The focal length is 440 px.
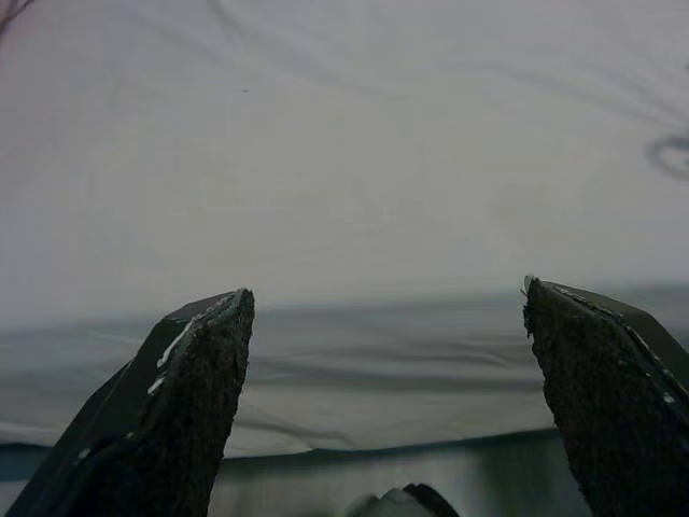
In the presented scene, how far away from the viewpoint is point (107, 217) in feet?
0.970

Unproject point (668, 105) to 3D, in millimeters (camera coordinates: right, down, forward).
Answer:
(271, -131, 364)

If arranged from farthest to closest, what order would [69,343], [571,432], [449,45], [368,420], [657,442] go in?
1. [449,45]
2. [368,420]
3. [69,343]
4. [571,432]
5. [657,442]

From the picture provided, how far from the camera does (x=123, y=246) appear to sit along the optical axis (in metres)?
0.282

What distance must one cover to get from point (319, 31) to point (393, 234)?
0.867 feet

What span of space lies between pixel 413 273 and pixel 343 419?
0.455 feet

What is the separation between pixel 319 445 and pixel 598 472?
1.031ft

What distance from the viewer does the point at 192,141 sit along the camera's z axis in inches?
13.28

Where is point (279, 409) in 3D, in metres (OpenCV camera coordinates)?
(-0.050, 0.109, 0.315)

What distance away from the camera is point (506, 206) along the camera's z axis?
11.68 inches

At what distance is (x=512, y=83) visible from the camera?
0.379m

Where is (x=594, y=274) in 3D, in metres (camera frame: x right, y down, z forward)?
(0.153, 0.009, 0.268)

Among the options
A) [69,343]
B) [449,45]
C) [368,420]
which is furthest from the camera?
[449,45]

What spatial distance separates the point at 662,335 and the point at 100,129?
0.395 meters

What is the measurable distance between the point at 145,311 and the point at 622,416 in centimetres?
24.9

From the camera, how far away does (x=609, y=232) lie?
0.286 m

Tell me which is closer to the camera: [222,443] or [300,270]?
[222,443]

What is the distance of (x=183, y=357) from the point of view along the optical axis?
6.9cm

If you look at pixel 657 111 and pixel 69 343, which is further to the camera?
pixel 657 111

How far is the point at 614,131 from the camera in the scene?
0.343 meters

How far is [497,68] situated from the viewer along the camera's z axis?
1.292ft

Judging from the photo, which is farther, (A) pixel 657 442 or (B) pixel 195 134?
(B) pixel 195 134

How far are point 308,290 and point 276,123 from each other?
157mm
